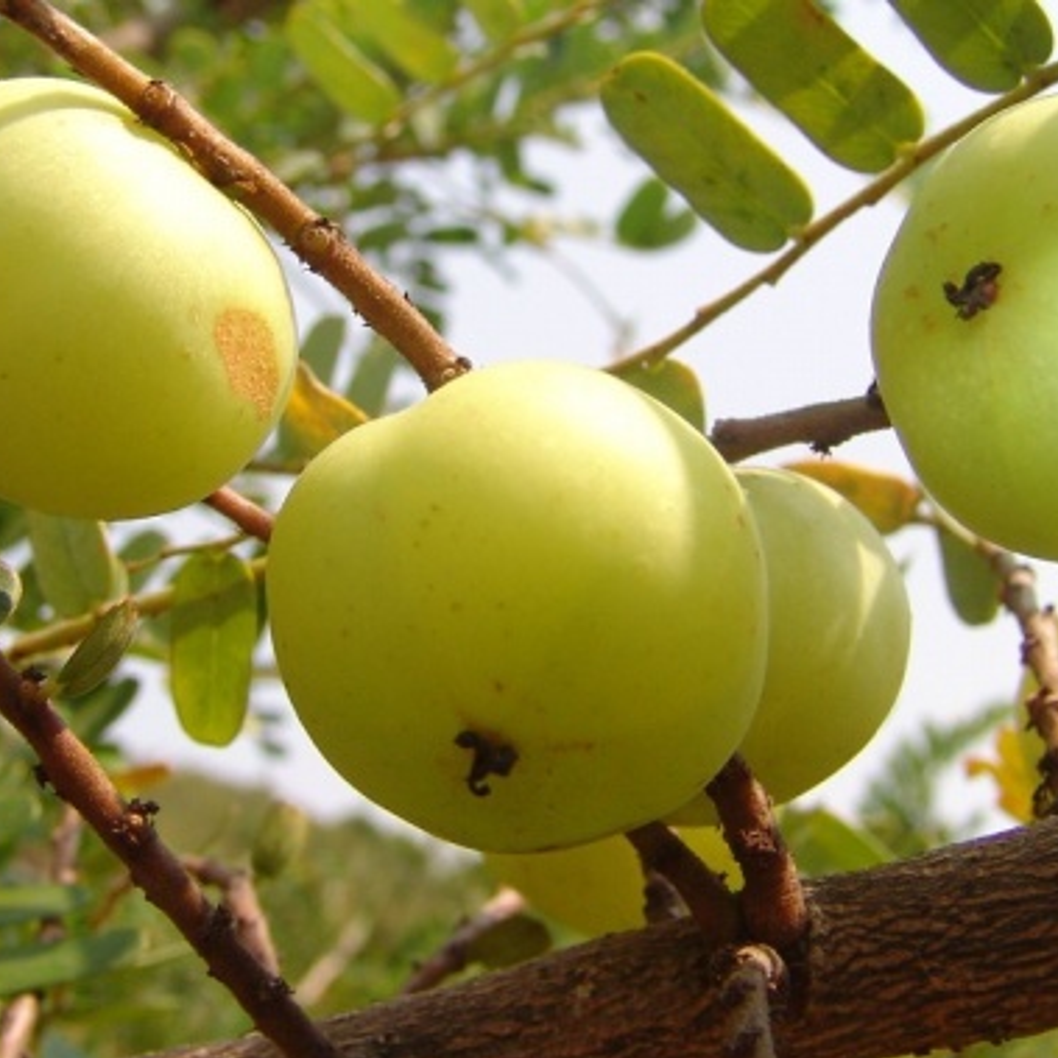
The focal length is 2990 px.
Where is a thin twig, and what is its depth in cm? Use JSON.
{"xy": [1048, 688], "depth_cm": 23.8}
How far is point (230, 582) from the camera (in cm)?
23.1
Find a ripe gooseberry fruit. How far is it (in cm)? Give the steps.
Pixel: (523, 609)
Edges: (266, 576), (763, 637)
Apparent size = √((763 - 266)² + (637 - 576)²) = 501 px
Real size ≈ 3.0 cm
Depth = focal length · real size / apparent size = 2990 · 3.0 / 501 = 17.9 cm
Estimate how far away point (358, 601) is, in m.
0.177
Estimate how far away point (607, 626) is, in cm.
17.5
